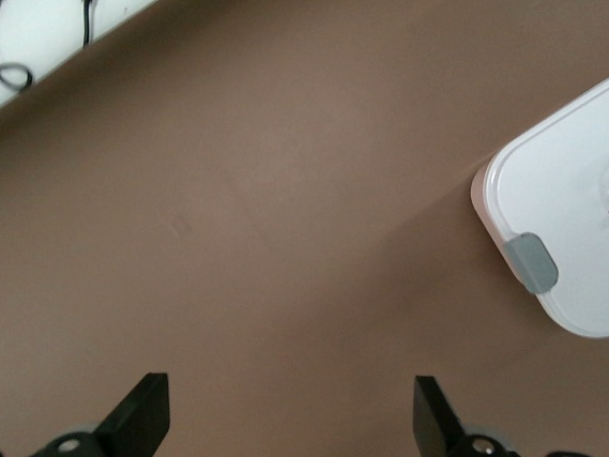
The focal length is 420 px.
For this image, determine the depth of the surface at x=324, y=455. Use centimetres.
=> 58.0 centimetres
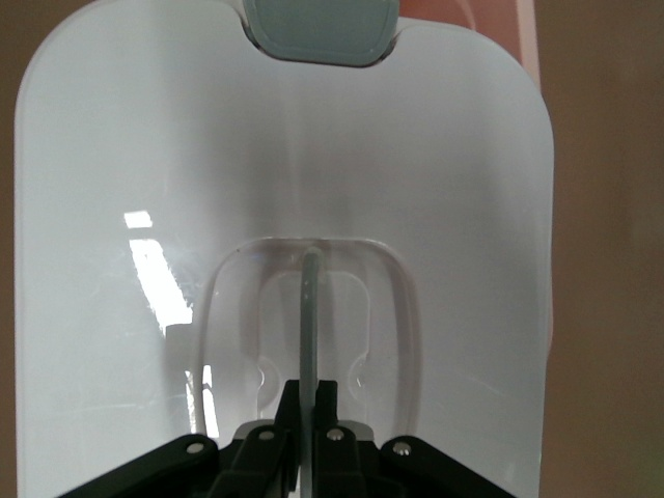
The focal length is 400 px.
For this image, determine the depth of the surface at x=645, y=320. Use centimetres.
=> 41.0 centimetres
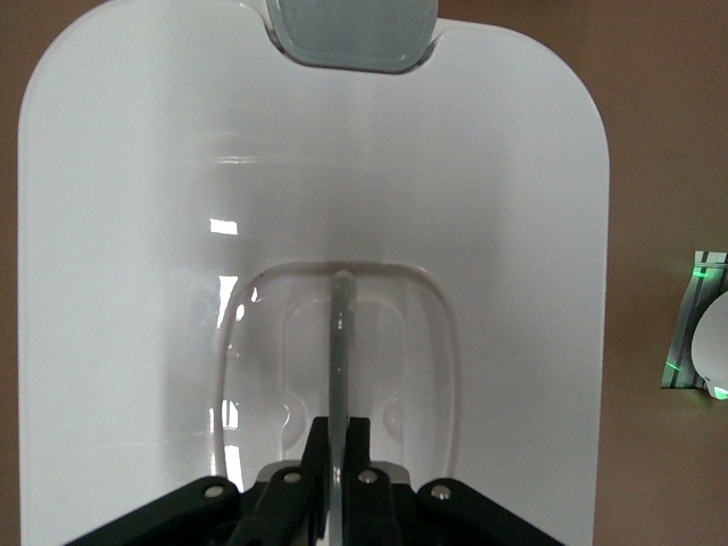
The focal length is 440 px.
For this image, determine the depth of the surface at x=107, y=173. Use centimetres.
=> 18.2 centimetres
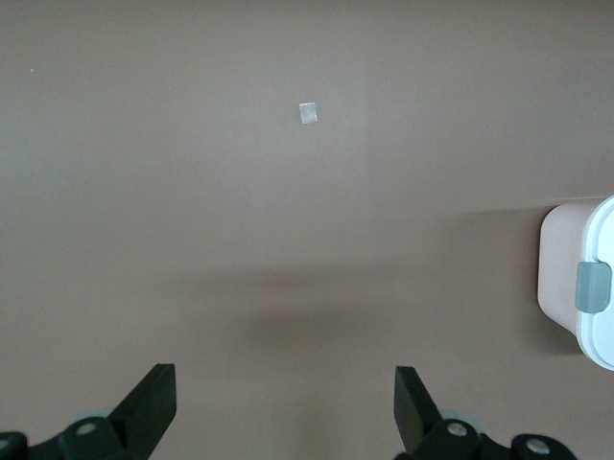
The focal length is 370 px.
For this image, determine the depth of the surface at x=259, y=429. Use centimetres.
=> 62.5 centimetres
